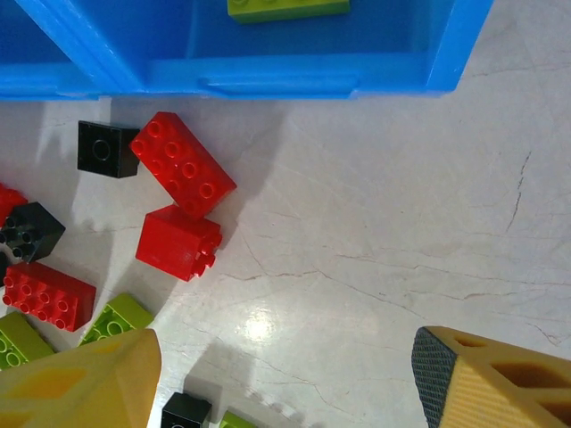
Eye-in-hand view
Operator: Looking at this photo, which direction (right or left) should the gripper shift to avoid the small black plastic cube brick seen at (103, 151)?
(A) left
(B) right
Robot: B
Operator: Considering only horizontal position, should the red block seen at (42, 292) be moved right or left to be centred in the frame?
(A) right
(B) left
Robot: A
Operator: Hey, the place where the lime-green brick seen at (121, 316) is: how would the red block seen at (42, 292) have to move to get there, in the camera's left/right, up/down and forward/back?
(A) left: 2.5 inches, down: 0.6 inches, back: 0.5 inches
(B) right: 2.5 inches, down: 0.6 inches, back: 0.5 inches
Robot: B
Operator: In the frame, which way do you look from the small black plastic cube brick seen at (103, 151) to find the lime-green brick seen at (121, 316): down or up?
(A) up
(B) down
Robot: B
